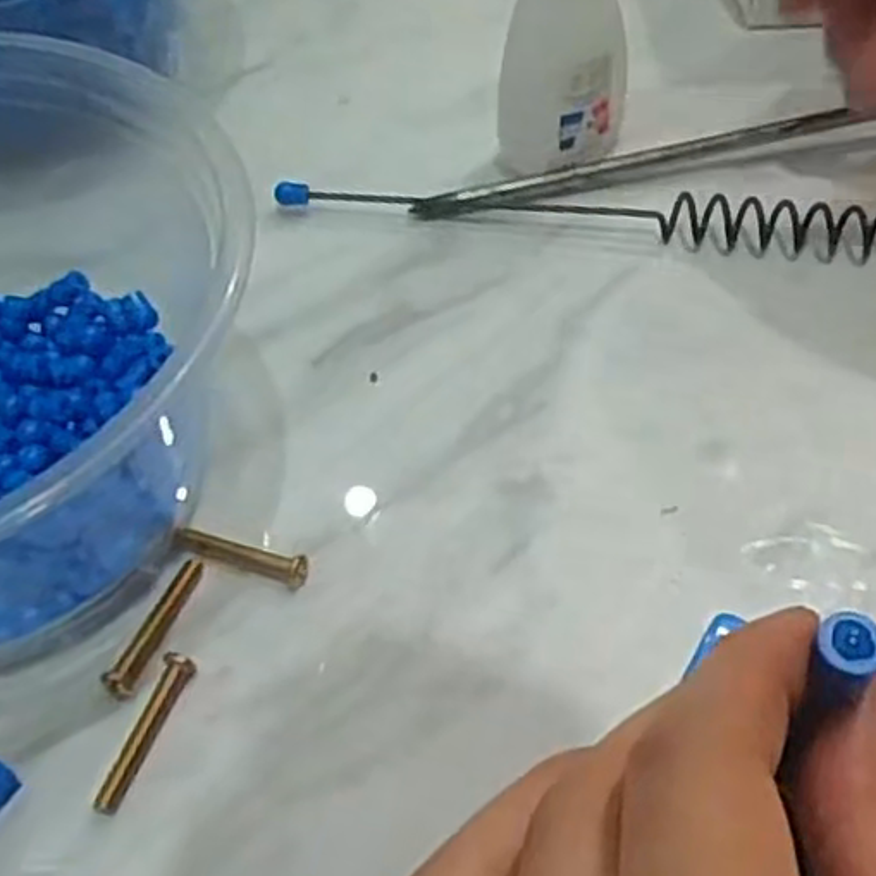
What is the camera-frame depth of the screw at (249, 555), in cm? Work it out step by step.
Edge pixels: (174, 542), (308, 574)
True size across the view ≈ 2.6 cm
Size in the image = √((308 − 174)² + (574 − 542)²) = 138 px
Focal length ≈ 1100 px
Distance = focal length × true size ÷ size in the image = 1100 × 2.6 ÷ 138 = 20.7 cm
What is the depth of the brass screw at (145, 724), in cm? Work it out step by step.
Edge pixels: (184, 655), (105, 814)
True size across the view ≈ 3.0 cm
Size in the image = √((184 − 105)² + (814 − 655)²) = 178 px
Distance = focal length × true size ÷ size in the image = 1100 × 3.0 ÷ 178 = 18.5 cm
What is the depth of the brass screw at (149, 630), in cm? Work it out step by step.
Edge pixels: (204, 563), (109, 694)
True size across the view ≈ 2.9 cm
Size in the image = √((204 − 109)² + (694 − 563)²) = 162 px
Distance = focal length × true size ÷ size in the image = 1100 × 2.9 ÷ 162 = 19.7 cm
